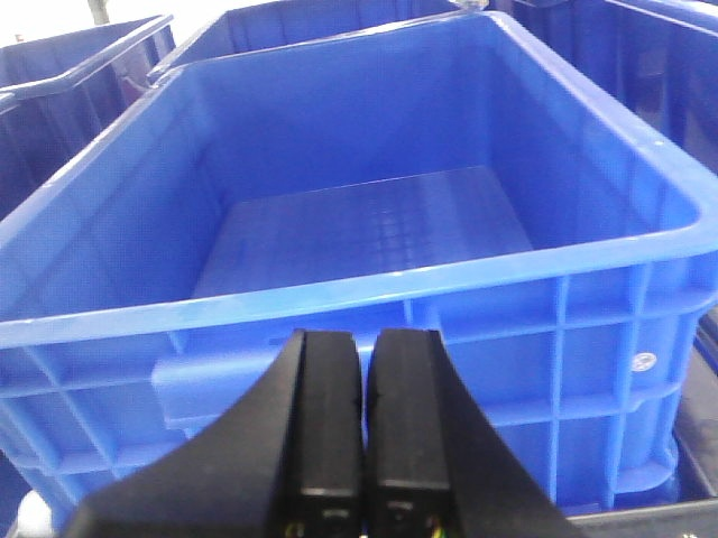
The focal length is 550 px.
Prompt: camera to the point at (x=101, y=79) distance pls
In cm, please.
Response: 74.7

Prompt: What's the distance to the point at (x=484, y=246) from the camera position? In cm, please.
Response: 46.8

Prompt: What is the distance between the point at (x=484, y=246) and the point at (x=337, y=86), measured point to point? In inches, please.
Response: 8.8

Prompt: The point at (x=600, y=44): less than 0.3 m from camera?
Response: no

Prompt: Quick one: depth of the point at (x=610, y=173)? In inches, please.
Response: 10.8

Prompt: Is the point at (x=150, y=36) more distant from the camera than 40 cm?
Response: yes

